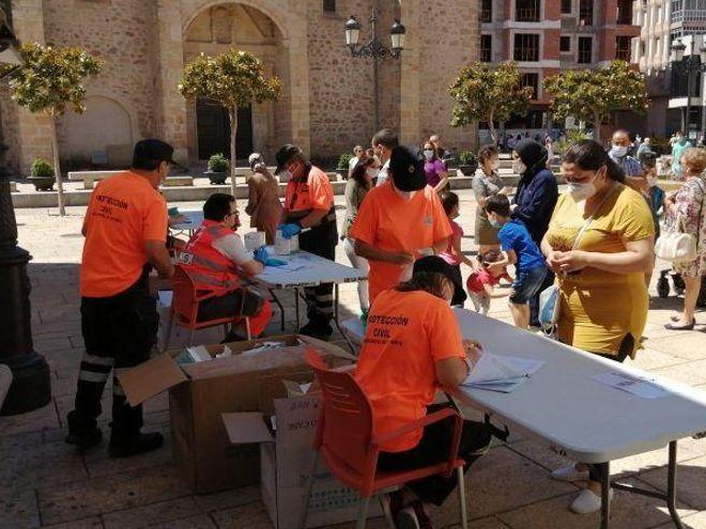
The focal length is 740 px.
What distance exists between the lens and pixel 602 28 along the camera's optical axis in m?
48.6

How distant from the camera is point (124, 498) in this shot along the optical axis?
3778 mm

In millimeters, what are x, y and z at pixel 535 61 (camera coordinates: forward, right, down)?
(45390, 11262, -12546)

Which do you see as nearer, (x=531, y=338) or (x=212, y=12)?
(x=531, y=338)

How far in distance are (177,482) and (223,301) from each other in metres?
1.81

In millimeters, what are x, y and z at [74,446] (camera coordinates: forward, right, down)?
(4420, -1651, 1078)

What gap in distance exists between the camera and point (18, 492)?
3.86 m

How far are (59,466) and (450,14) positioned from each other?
3066cm

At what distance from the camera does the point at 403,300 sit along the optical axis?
9.69 feet

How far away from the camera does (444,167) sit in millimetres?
10872

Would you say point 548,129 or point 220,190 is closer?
point 220,190

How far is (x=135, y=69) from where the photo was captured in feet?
90.2

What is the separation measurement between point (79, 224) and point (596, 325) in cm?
1374

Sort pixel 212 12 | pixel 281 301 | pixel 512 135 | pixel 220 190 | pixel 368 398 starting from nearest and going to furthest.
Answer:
pixel 368 398, pixel 281 301, pixel 220 190, pixel 212 12, pixel 512 135

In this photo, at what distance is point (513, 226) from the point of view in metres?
5.74

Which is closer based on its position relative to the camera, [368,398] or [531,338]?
[368,398]

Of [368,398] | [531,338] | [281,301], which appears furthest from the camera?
[281,301]

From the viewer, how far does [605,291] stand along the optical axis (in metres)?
3.69

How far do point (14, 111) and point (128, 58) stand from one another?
477 cm

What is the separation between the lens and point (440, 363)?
2899mm

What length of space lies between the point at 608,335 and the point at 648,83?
188 ft

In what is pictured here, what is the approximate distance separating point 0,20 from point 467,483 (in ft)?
19.9

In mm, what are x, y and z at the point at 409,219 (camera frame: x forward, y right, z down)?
(4650, 354, -283)
